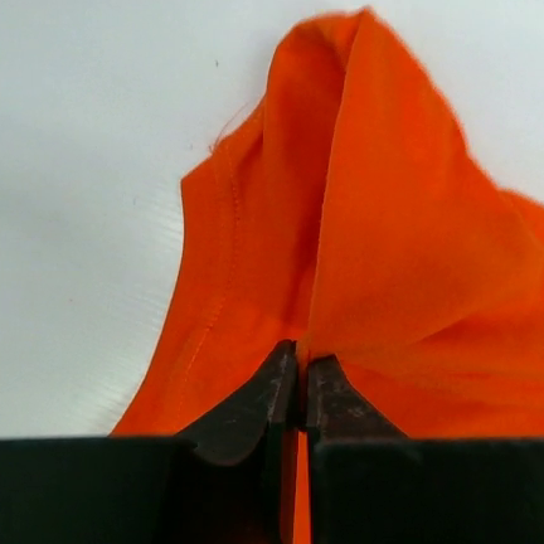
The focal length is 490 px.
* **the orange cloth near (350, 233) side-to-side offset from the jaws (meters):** right: 0.015
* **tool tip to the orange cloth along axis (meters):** 0.057
